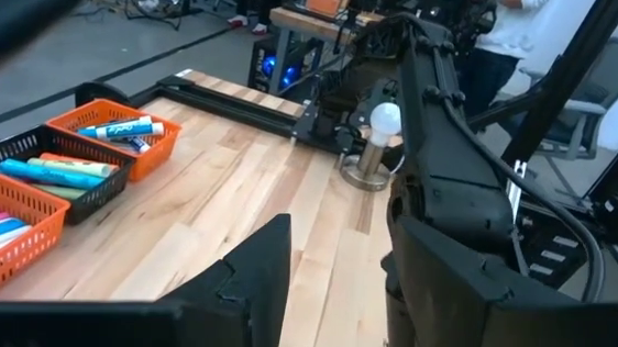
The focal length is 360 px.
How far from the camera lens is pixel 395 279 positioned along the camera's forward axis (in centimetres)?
23.8

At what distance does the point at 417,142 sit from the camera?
0.855 ft

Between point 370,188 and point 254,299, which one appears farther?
point 370,188

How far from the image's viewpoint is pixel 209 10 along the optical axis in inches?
186.24

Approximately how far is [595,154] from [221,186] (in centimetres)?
254.1

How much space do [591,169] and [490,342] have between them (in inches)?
139.59

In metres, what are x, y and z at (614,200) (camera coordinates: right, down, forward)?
(0.605, 0.053, 0.692)

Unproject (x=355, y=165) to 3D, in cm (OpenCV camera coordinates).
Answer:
(9.1, -1.6, 69.0)

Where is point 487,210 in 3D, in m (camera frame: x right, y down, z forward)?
(0.114, 0.023, 0.225)

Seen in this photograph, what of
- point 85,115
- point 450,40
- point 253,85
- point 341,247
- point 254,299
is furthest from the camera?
point 253,85

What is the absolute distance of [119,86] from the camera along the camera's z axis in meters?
2.618

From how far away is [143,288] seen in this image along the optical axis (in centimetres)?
39.0

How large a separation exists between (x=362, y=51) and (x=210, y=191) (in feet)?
1.007

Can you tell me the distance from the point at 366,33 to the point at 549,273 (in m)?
0.674

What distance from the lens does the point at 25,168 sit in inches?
16.98

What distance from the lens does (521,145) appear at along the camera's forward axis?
646 mm

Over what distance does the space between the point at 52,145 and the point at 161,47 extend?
3371 millimetres

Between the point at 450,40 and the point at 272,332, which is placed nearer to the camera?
the point at 272,332

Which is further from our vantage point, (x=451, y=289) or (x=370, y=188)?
(x=370, y=188)

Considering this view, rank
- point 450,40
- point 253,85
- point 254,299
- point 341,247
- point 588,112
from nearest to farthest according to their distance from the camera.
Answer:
point 254,299 → point 450,40 → point 341,247 → point 588,112 → point 253,85

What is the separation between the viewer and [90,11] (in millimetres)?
3822

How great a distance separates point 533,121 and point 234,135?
554 mm

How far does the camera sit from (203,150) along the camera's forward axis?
2.103 ft
